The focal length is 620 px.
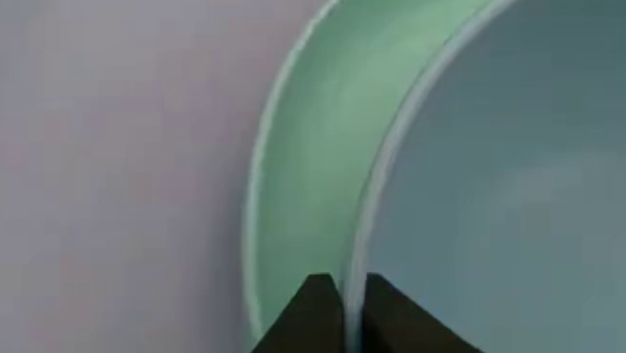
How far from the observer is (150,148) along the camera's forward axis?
0.179 meters

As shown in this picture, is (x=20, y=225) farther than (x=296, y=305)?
Yes

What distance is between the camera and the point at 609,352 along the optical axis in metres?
0.138

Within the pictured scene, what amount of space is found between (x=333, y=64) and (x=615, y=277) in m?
0.091

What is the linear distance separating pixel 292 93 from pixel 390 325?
0.096 m

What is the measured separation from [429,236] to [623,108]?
52 millimetres

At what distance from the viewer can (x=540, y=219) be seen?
13.6cm

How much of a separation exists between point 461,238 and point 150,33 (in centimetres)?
11.8

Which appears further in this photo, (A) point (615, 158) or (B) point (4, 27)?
(B) point (4, 27)

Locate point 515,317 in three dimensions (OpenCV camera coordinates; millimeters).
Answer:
(43, 30, 133)

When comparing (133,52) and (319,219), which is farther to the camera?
(133,52)

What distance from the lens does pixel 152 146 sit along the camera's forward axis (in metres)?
0.179

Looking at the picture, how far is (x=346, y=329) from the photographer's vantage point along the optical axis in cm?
8.9

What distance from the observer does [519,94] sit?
125 mm

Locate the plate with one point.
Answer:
(304, 162)

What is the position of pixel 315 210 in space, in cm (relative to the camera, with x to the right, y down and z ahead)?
(0.1, 0.9, 16.8)

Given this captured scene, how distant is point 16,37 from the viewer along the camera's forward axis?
179 mm

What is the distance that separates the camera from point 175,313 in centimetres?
16.4
